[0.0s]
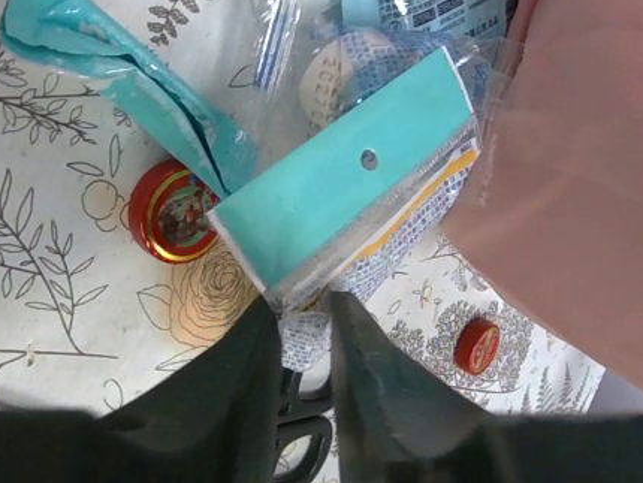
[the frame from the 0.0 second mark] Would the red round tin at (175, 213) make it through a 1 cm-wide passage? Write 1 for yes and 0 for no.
0
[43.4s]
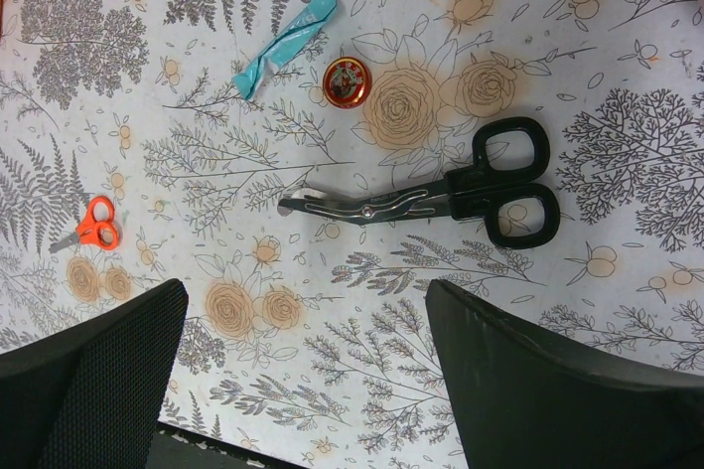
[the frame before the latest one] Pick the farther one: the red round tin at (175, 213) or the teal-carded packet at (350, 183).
red round tin
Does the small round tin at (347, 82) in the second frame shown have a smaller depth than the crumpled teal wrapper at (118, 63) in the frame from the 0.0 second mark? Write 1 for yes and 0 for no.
0
